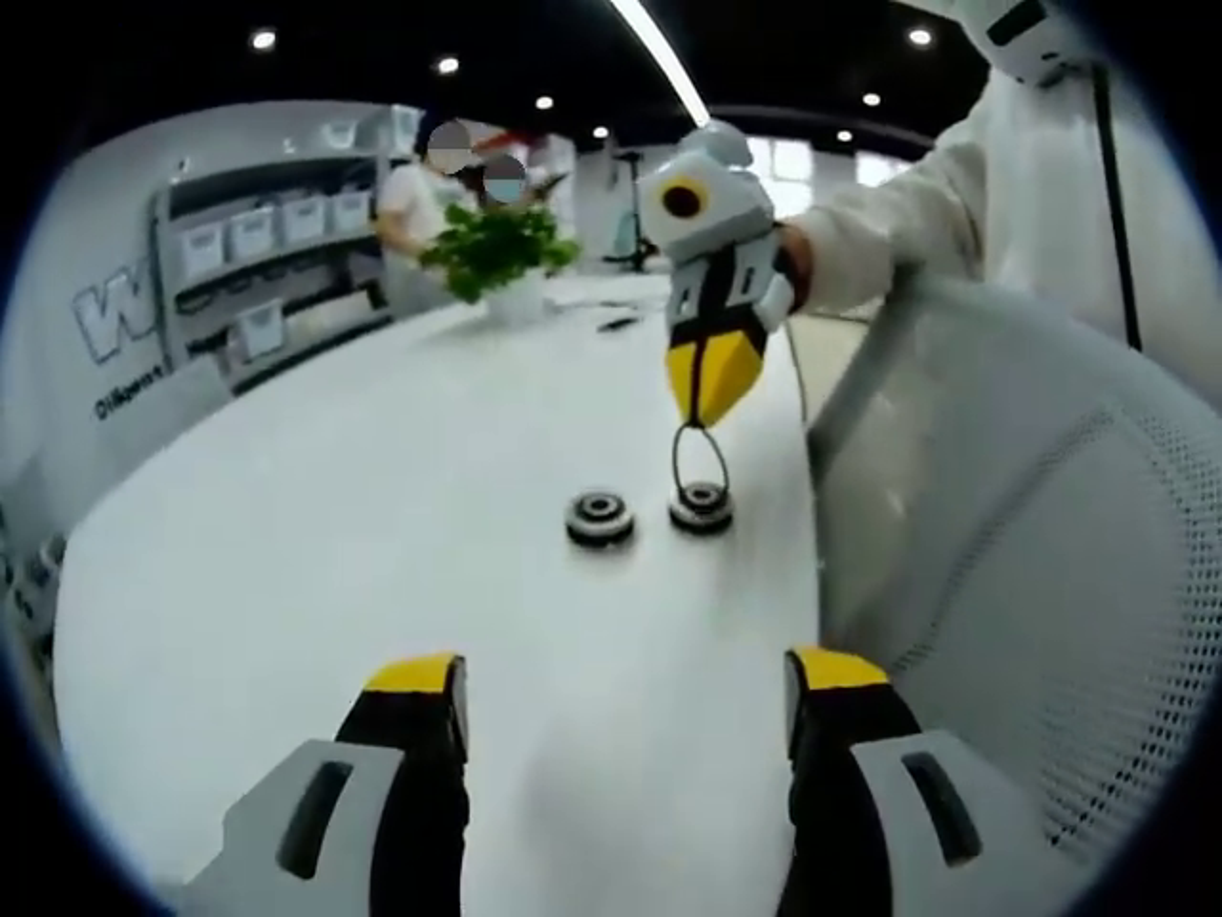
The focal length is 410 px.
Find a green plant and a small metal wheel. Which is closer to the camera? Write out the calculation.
Green plant: pixel (485, 249), depth ≈ 74.5 cm
Small metal wheel: pixel (600, 520), depth ≈ 23.9 cm
Compare the depths: 23.9 < 74.5
Answer: small metal wheel
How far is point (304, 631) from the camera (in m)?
0.177
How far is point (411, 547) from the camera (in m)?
0.247
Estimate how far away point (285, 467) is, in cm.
35.2
